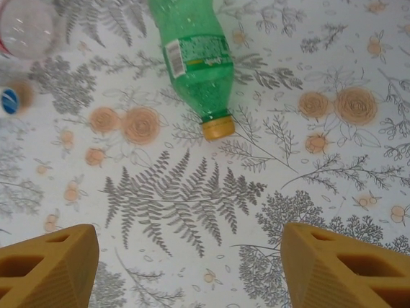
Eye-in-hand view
In the wrist camera, up or down from the end effector centerline, how far is the red-labelled bottle seen at (7,20)?
[A] 5.2 cm down
[B] 5.2 cm up
-> B
How far should the hand move laterally to line up with the green bottle seen at (194,48)?
-> 0.5 cm to the right
By how much should the gripper move forward to bring its tips level with the red-labelled bottle seen at (7,20)?
[A] 5.7 cm
[B] 10.8 cm
[C] 20.6 cm
[D] 3.0 cm
-> C
